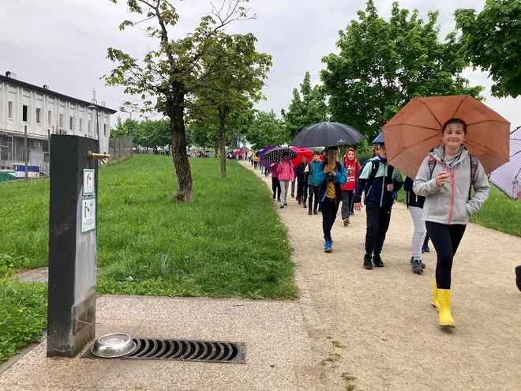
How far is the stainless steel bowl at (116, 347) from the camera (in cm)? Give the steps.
Edges: (90, 350), (136, 345)
Actual span ≈ 35.7 cm
Span in the image = √((136 − 90)² + (350 − 345)²) = 46 px
Focal length ≈ 450 px
Distance = focal length × actual span / span in the image = 450 × 35.7 / 46 = 349.2 cm
